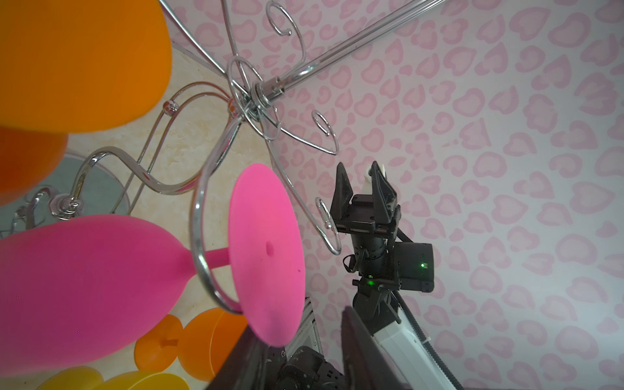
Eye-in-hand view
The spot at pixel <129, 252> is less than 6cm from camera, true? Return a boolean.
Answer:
False
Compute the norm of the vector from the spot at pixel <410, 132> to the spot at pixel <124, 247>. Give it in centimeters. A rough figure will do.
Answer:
Around 72cm.
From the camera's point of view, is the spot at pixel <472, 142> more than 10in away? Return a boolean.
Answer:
True
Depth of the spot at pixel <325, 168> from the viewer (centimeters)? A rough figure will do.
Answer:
Around 78cm.
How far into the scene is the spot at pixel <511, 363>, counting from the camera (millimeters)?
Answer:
Around 566mm.
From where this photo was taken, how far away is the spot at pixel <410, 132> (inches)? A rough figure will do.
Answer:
Around 26in.
